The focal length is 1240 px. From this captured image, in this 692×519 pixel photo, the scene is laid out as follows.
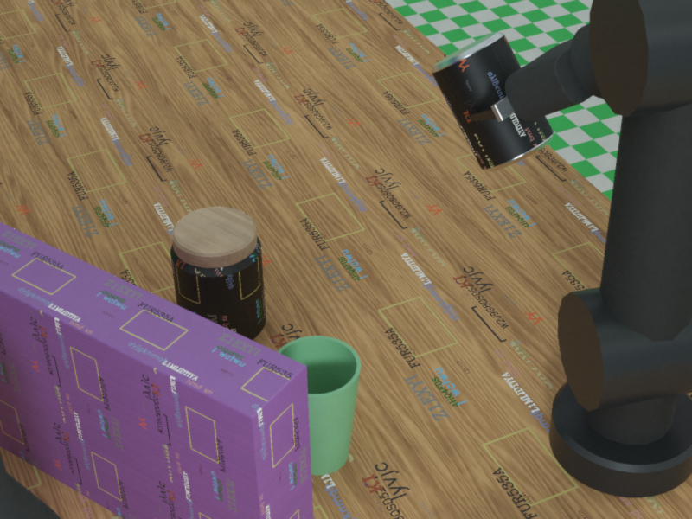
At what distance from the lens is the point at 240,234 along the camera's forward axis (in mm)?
1013

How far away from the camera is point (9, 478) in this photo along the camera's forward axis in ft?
2.071

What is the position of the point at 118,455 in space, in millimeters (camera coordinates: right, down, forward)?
(-158, 136, 865)

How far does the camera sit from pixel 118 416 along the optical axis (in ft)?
2.742

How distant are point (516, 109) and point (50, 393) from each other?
1.492 ft

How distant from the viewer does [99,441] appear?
87.1 centimetres

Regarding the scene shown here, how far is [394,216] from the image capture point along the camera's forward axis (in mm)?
1207

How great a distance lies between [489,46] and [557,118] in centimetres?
156.2

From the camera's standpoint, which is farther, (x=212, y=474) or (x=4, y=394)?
(x=4, y=394)

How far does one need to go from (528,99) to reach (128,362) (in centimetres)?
43.3

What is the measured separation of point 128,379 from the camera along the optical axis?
80.2 cm

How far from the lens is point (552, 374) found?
1029 millimetres

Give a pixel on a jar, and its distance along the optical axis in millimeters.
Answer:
[220, 268], 1003 millimeters

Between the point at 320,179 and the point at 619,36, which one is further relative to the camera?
the point at 320,179

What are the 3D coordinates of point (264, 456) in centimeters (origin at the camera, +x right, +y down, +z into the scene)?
(-5.1, 12.2, 77.2)

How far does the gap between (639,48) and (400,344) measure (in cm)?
41.4

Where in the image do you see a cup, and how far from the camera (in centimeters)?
(330, 407), 89.2 centimeters

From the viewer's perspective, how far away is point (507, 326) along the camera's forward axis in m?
1.077

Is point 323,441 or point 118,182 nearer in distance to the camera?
point 323,441
